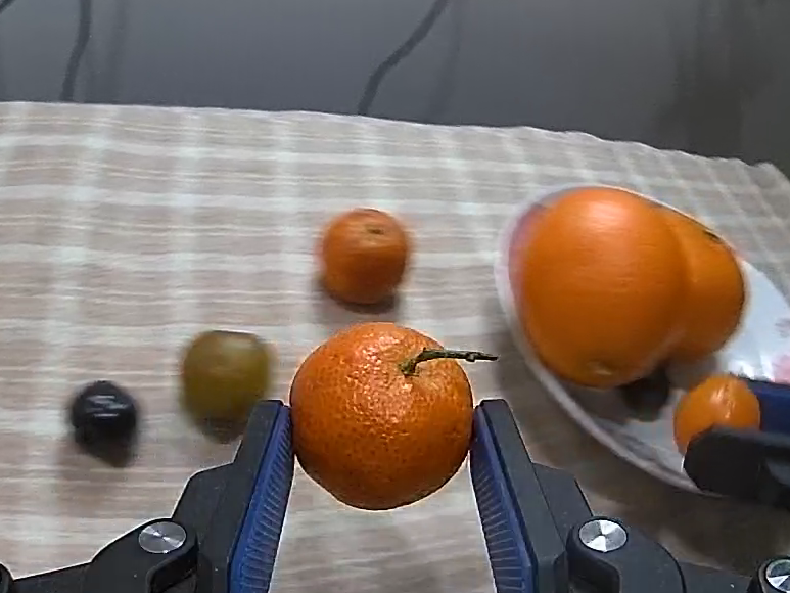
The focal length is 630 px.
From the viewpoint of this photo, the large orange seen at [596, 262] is 195 mm away.
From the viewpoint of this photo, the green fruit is 192 mm away.
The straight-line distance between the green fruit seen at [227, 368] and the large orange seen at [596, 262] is 123 mm.
